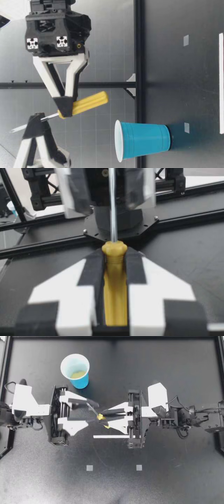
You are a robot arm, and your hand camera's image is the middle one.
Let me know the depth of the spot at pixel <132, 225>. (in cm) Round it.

The spot at pixel <132, 225> lies at roughly 58 cm from the camera.

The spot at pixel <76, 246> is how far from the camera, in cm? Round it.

The distance from the camera to the spot at pixel <76, 246> is 60 cm.

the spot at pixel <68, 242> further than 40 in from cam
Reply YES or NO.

NO.

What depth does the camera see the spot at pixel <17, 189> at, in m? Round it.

The estimated depth of the spot at pixel <17, 189> from the camera is 0.72 m.

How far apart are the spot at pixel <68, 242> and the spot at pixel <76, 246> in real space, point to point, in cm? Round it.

A string stretched from the spot at pixel <68, 242> to the spot at pixel <76, 246> would measure 3 cm.

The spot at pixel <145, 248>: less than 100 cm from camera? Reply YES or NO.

YES.

